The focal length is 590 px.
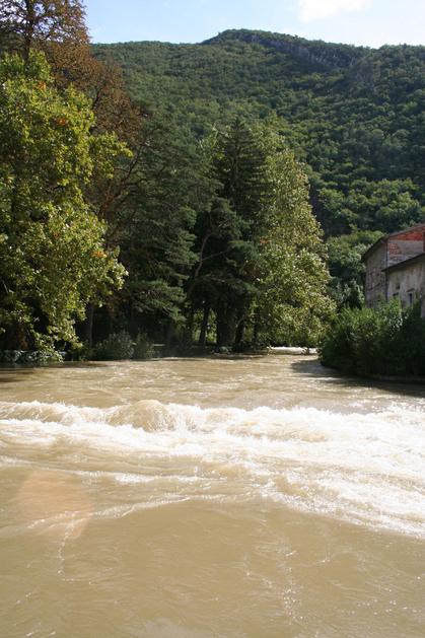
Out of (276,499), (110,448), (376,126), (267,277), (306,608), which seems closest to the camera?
(306,608)

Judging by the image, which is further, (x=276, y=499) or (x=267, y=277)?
(x=267, y=277)

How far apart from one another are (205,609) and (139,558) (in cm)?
86

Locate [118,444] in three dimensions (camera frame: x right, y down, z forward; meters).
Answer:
(-1.34, 1.78, 8.37)

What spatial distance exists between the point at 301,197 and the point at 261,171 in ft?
17.6

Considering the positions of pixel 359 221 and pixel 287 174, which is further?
pixel 359 221

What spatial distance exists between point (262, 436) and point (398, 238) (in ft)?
91.3

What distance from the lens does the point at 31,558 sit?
165 inches

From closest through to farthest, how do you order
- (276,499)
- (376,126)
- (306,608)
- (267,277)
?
1. (306,608)
2. (276,499)
3. (267,277)
4. (376,126)

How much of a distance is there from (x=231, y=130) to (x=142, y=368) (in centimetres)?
2123

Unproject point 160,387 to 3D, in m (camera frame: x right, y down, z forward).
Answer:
(-1.41, 1.88, 16.12)

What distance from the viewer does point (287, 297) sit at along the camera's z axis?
36.8 meters

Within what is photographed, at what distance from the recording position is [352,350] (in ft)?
70.9

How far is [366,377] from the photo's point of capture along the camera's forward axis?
2089 centimetres

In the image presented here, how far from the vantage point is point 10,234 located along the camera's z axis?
61.6 feet

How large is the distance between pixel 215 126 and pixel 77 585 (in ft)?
157

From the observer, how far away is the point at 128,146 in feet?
94.8

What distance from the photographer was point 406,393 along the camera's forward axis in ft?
52.8

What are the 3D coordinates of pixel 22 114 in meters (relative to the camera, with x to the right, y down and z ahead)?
(-5.93, -6.41, 18.47)

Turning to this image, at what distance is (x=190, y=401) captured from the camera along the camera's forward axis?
13453mm

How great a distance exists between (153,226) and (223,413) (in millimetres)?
20761

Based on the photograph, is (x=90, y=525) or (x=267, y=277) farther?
(x=267, y=277)

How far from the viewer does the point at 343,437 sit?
901 centimetres
